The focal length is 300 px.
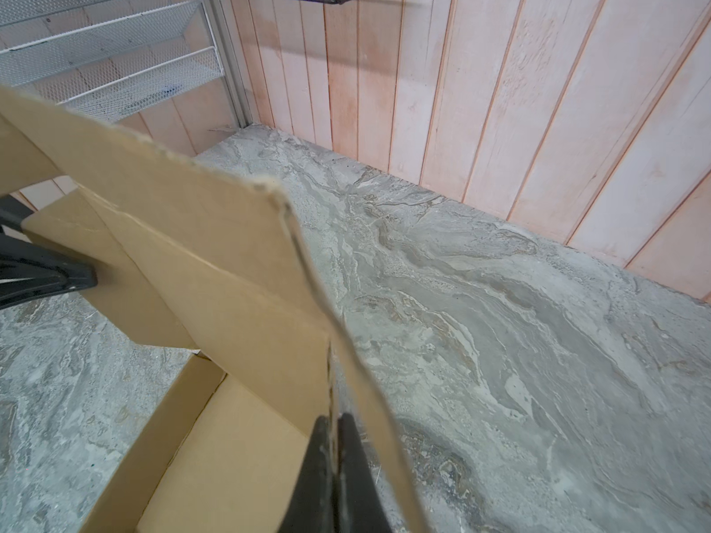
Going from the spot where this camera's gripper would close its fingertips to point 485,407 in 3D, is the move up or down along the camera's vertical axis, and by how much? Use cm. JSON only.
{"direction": "down", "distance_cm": 7.8}

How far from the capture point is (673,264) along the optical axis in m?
0.367

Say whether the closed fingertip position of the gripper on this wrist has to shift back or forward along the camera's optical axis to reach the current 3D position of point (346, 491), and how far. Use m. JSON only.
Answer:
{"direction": "back", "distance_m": 0.030}

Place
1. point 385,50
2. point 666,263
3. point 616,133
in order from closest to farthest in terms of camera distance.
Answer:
point 616,133 → point 666,263 → point 385,50

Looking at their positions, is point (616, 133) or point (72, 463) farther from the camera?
point (616, 133)

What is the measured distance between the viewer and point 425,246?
1.405ft

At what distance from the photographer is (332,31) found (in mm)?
462

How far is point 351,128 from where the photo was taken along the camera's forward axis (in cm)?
54.8

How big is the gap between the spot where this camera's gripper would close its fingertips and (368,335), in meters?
0.256

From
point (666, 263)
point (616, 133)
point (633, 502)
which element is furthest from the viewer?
point (666, 263)

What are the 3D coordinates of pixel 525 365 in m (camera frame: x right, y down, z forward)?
(0.173, 0.095, 0.323)

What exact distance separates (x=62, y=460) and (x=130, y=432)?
0.065 m

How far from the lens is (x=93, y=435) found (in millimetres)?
290

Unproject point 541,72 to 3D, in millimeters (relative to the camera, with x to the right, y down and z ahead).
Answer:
(201, -199, 339)

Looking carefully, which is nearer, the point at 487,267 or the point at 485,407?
the point at 485,407

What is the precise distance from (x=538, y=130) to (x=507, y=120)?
0.036 metres

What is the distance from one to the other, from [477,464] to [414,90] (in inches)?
17.07

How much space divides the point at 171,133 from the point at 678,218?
0.832 meters

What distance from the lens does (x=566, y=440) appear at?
28.2 centimetres

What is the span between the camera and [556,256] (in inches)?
16.05

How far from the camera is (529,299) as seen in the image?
372 mm

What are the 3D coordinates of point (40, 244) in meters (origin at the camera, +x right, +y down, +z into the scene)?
(-0.175, -0.011, 0.151)

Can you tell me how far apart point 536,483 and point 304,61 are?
630mm

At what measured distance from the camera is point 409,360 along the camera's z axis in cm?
32.9

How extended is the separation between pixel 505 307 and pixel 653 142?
20.6 centimetres

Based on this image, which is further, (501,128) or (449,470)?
(501,128)

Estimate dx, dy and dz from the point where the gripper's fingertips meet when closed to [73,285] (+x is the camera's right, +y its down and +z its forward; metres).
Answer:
(-0.150, -0.038, 0.061)
